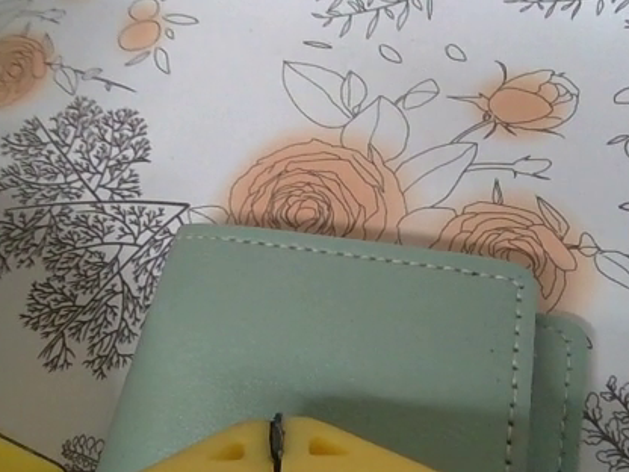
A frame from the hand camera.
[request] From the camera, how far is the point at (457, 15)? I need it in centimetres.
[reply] 14.9 centimetres
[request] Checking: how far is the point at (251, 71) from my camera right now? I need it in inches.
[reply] 6.0 inches
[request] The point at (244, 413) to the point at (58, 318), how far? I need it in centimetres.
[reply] 5.6 centimetres
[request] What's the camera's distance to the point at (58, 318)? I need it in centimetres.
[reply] 13.1 centimetres
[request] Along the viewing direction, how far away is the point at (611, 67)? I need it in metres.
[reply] 0.137 metres
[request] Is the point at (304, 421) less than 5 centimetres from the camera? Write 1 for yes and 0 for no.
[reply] 0
